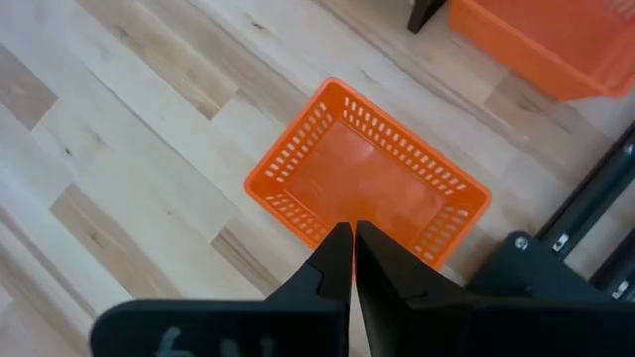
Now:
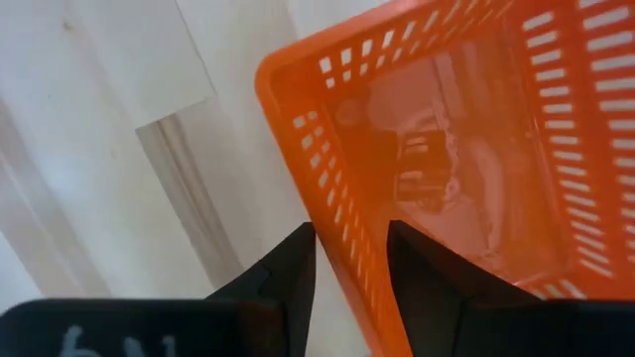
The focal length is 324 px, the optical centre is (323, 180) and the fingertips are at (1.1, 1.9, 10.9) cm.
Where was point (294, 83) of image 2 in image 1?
[262, 186]
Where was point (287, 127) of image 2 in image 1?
[271, 207]
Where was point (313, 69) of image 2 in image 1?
[266, 177]
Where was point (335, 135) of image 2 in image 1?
[297, 197]
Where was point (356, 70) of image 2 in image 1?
[287, 165]
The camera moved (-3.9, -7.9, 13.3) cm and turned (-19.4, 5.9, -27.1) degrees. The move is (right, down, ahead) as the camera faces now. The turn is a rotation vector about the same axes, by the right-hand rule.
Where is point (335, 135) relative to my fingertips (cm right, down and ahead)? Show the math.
In image 1: (297, 197)
Lens distortion: small
Without the rotation = (297, 197) rotated by (19.4, -5.9, 27.1) degrees = (283, 65)
Disparity in y = 65 − 135 = -70 px
Pixels from centre = 65 − 180 = -115 px
Depth = (focal length × move down − pixels from centre × move ahead) ÷ disparity = (324 × (-7.9) − (-115) × 13.3) ÷ (-70) = (-2559.6 − (-1529.5)) ÷ (-70) = -1030.1 ÷ (-70) = 14.7 cm
Right of the camera = (x − centre x) × depth ÷ focal length = (335 − 323) × 14.7 ÷ 324 = 0.5 cm
Down from the camera = (y − centre y) × depth ÷ focal length = (135 − 180) × 14.7 ÷ 324 = -2.0 cm
Offset = (right, down, depth) − fingertips = (0.5, -2.0, 14.7) − (1.1, 1.9, 10.9) = (-0.6, -3.9, 3.8) cm
Between the fingers? no
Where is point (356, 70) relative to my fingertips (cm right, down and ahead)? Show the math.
In image 1: (287, 165)
Lens distortion: small
Without the rotation = (287, 165) rotated by (19.4, -5.9, 27.1) degrees = (289, 27)
Disparity in x = 289 − 356 = -67 px
Pixels from centre = 289 − 323 = -34 px
Depth = (focal length × move right − pixels from centre × move ahead) ÷ disparity = (324 × (-3.9) − (-34) × 13.3) ÷ (-67) = (-1263.6 − (-452.2)) ÷ (-67) = -811.4 ÷ (-67) = 12.1 cm
Right of the camera = (x − centre x) × depth ÷ focal length = (356 − 323) × 12.1 ÷ 324 = 1.2 cm
Down from the camera = (y − centre y) × depth ÷ focal length = (70 − 180) × 12.1 ÷ 324 = -4.1 cm
Offset = (right, down, depth) − fingertips = (1.2, -4.1, 12.1) − (1.1, 1.9, 10.9) = (0.1, -6.0, 1.2) cm
Between the fingers? no
